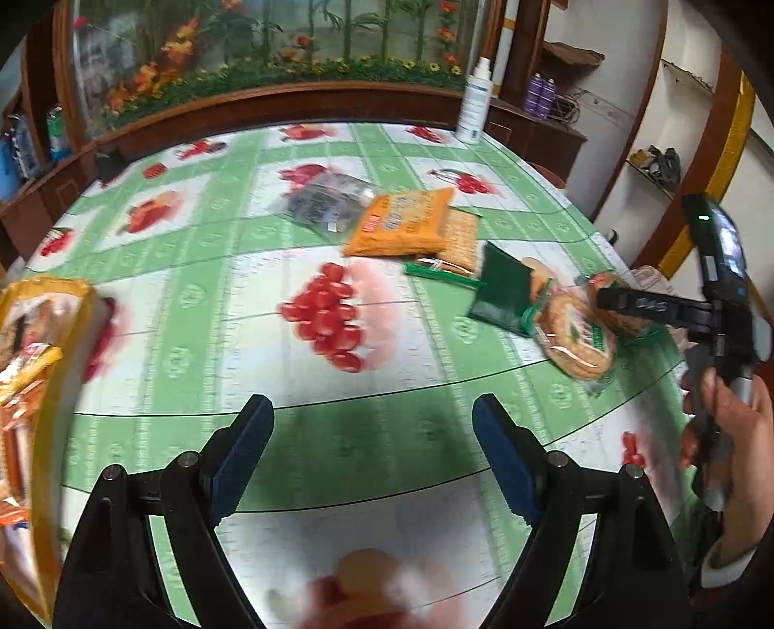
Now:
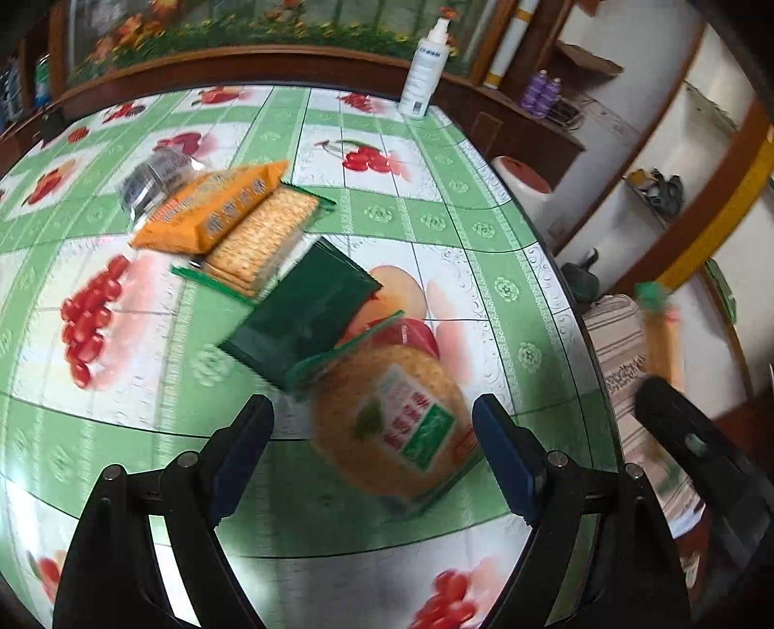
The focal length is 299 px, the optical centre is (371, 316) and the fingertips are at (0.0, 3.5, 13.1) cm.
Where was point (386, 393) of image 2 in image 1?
[573, 318]
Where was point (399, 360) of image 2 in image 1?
[568, 302]
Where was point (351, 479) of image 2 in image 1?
[578, 370]
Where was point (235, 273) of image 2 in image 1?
[462, 265]
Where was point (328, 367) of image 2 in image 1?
[537, 314]
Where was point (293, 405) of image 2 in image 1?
[524, 343]
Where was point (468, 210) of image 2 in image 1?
[547, 214]
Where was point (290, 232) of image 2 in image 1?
[475, 238]
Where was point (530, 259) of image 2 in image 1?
[596, 243]
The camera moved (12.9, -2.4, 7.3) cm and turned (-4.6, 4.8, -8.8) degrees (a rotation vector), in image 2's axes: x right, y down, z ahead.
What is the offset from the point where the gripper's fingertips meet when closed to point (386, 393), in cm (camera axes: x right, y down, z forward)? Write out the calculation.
In image 1: (573, 318)
Lens distortion: too large to triangulate
Estimated depth ≈ 12.9 cm
Right of the camera = (x − centre x) × depth / focal length = (386 − 371) × 12.9 / 299 = 0.6 cm
Down from the camera = (y − centre y) × depth / focal length = (393 − 316) × 12.9 / 299 = 3.3 cm
Offset = (right, down, depth) − fingertips = (0.6, 3.3, 12.9) − (0.0, 3.5, 13.1) = (0.6, -0.2, -0.2) cm
If I closed now, would that point be between the fingertips? yes
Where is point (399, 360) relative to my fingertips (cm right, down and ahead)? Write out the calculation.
In image 1: (568, 302)
Lens distortion: too large to triangulate
Estimated depth ≈ 13.9 cm
Right of the camera = (x − centre x) × depth / focal length = (399 − 371) × 13.9 / 299 = 1.3 cm
Down from the camera = (y − centre y) × depth / focal length = (360 − 316) × 13.9 / 299 = 2.0 cm
Offset = (right, down, depth) − fingertips = (1.3, 2.0, 13.9) − (0.0, 3.5, 13.1) = (1.3, -1.5, 0.8) cm
If I closed now, would that point be between the fingertips? maybe
